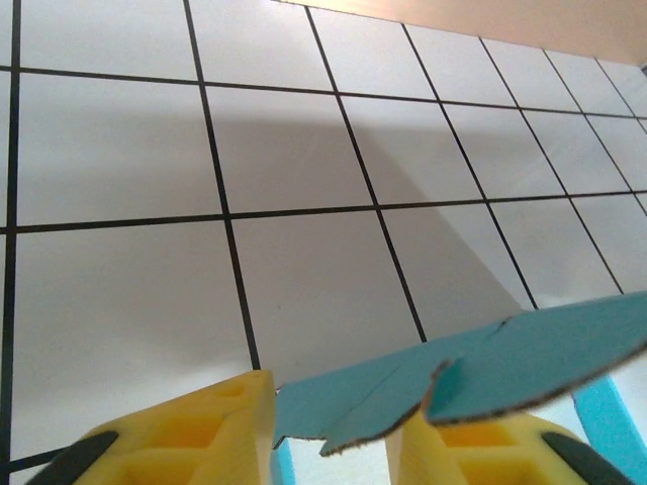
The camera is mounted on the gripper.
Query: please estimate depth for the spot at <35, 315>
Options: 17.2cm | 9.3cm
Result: 17.2cm
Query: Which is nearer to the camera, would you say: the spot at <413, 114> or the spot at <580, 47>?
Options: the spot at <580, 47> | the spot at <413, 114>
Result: the spot at <413, 114>
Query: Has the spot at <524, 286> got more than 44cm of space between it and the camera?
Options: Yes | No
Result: No
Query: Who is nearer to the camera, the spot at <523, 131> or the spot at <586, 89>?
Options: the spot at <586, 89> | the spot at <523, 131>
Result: the spot at <523, 131>
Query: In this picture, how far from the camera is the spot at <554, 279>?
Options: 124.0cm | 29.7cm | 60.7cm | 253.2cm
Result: 29.7cm
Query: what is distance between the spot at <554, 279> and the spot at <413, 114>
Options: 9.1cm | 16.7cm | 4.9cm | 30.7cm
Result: 16.7cm
